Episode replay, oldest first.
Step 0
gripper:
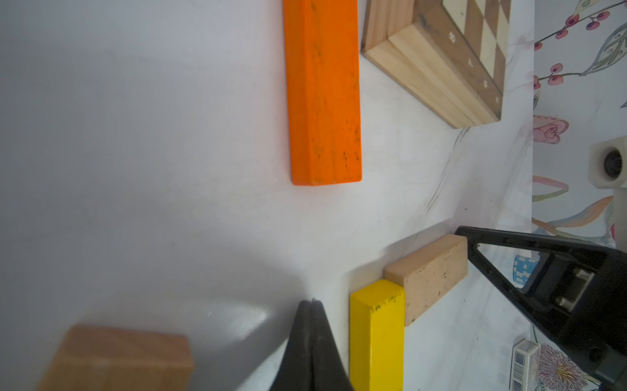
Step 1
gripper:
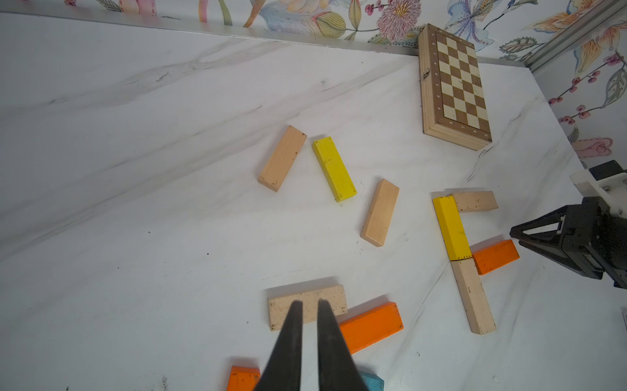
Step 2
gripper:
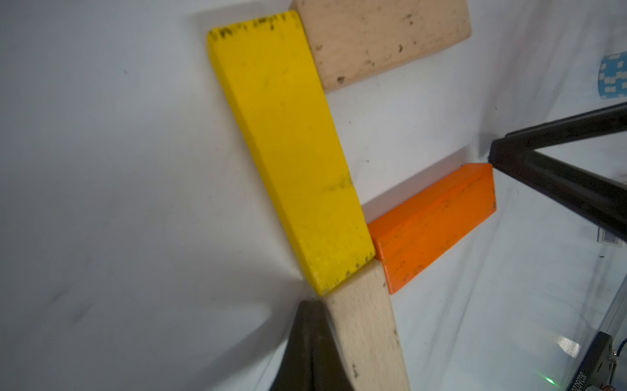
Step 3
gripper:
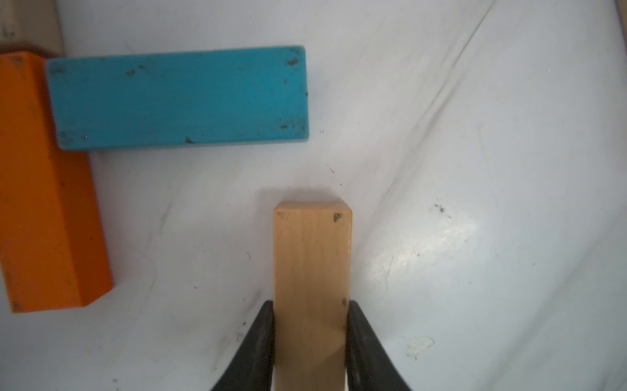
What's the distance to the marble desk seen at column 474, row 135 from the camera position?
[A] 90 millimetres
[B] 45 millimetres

A

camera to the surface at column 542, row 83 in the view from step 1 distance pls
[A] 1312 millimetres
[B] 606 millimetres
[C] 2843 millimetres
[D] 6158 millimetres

B

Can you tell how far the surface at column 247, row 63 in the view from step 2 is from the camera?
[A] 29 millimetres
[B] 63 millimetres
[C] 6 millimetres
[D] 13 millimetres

B

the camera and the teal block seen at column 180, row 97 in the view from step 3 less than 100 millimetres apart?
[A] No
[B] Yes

B

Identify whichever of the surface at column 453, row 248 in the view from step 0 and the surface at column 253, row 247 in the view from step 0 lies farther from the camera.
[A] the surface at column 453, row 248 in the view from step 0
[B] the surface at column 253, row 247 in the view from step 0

A

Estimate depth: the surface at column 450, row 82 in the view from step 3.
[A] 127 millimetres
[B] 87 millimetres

B

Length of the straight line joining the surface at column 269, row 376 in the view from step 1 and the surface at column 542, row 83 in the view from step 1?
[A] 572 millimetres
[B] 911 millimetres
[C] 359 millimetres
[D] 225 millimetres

B

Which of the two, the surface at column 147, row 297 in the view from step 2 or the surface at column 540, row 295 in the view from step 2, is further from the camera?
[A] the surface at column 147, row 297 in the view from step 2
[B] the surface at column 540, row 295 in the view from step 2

B

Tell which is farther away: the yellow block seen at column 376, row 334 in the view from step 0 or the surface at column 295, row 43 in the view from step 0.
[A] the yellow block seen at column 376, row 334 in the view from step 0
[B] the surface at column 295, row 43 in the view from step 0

A

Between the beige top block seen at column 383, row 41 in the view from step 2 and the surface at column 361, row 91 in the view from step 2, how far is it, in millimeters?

18 millimetres

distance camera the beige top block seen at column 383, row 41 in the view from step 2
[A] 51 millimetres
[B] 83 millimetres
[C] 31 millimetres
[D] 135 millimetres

B

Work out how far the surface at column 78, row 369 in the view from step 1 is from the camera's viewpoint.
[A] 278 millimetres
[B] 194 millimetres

B

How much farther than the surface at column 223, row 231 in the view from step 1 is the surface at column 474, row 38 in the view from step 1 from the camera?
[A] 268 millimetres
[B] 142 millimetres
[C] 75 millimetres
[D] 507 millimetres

A

